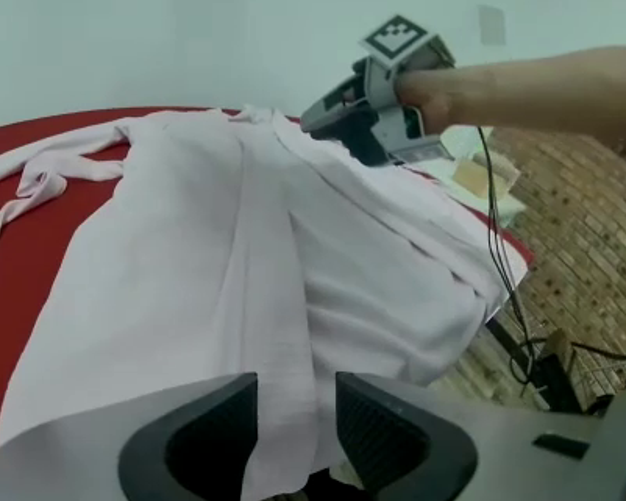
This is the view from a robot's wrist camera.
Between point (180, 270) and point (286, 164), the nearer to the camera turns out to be point (180, 270).
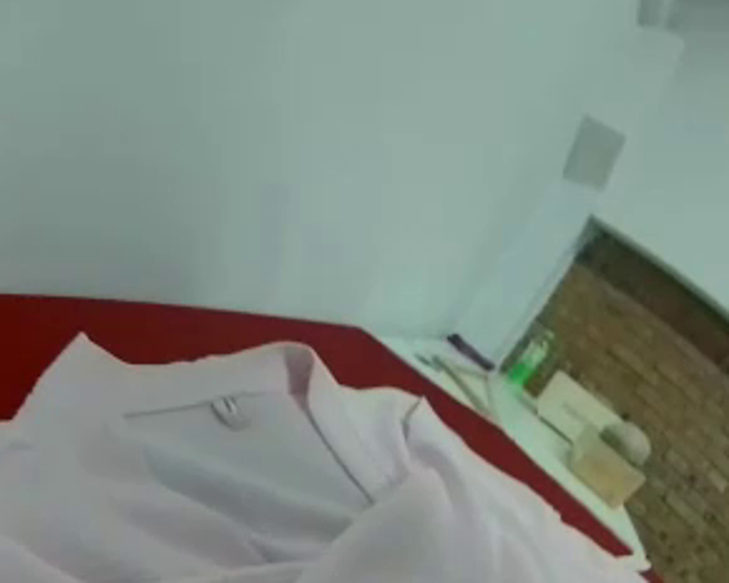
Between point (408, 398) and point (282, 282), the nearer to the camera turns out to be point (408, 398).
